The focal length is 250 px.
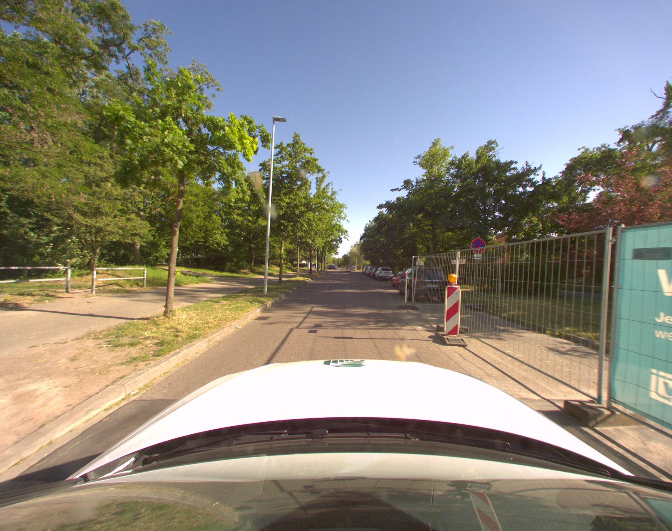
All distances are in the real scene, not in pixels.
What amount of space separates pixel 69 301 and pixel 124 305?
1807mm

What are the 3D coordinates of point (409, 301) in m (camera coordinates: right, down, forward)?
(3.20, 1.72, 11.63)

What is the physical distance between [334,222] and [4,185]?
33.1 metres

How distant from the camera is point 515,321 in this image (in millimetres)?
7851

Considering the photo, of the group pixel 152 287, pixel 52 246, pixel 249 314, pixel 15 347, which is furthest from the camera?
pixel 52 246

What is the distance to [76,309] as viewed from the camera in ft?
22.6

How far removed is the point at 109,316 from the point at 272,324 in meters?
4.11

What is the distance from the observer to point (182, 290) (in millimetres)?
12365

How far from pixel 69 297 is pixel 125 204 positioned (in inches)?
235

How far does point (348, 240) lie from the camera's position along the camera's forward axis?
36.2 m

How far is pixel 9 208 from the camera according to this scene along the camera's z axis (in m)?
13.1

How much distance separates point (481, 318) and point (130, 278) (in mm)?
16028

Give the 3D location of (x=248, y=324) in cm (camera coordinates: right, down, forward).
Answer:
(-247, 160, 673)

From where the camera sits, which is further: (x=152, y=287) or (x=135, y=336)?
(x=152, y=287)

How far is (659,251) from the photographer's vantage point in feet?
7.45

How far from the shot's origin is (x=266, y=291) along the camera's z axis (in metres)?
12.1

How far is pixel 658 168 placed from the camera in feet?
20.6

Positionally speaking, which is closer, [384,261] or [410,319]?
[410,319]

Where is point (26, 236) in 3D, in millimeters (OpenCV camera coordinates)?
(-16971, -1450, 13573)

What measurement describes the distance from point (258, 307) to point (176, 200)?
4.01 metres

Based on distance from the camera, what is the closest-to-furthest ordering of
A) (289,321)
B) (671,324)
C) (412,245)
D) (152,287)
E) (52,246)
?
(671,324) < (289,321) < (152,287) < (52,246) < (412,245)

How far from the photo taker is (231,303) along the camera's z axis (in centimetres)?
879

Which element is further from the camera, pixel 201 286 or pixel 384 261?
pixel 384 261
